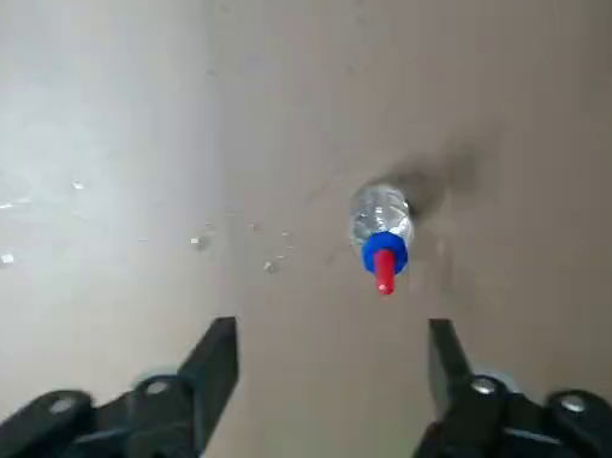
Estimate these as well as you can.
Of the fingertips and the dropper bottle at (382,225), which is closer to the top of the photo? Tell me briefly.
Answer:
The dropper bottle at (382,225) is closer to the top edge than the fingertips.
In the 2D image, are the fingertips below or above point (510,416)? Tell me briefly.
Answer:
In the 2D image, the fingertips are above point (510,416).
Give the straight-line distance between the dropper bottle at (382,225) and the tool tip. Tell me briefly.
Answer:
It measures 22.3 cm.
